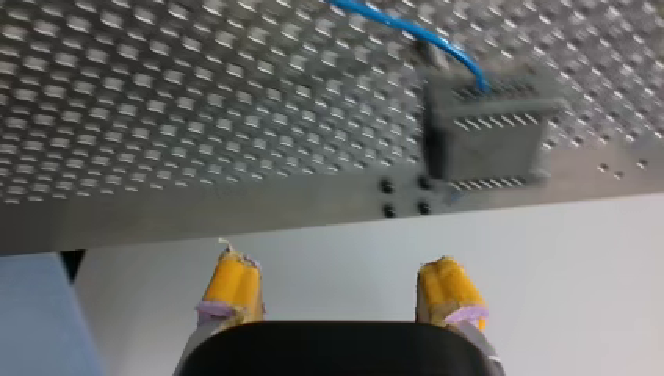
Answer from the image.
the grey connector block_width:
42 millimeters
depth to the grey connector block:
168 millimeters
